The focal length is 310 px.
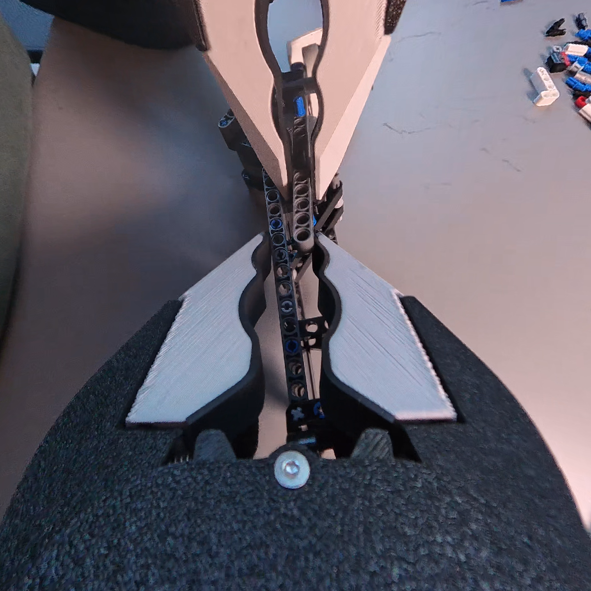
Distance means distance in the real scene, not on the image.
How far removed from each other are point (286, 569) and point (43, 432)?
0.185 m

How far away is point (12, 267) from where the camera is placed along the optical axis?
180 mm

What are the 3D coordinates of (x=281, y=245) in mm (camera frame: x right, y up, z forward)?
(-6, 22, 130)

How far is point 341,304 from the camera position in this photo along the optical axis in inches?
3.72

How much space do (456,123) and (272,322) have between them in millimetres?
207

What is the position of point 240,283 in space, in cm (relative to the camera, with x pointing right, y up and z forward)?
(-1.8, 0.5, 10.1)

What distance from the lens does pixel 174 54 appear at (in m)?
0.232

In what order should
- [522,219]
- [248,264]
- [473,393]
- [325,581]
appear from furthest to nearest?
1. [522,219]
2. [248,264]
3. [473,393]
4. [325,581]

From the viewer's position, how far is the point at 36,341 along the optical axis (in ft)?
0.595

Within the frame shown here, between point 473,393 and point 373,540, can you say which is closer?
point 373,540

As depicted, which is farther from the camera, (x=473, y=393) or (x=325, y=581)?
(x=473, y=393)

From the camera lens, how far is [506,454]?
0.199 ft

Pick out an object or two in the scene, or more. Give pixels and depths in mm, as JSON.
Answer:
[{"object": "black beam", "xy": [277, 217], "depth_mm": 137}]

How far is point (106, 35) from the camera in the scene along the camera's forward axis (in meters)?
0.232

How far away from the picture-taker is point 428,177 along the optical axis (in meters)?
0.219

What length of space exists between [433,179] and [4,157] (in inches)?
10.59

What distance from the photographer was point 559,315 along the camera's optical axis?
0.658 feet

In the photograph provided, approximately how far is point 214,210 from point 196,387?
158 mm
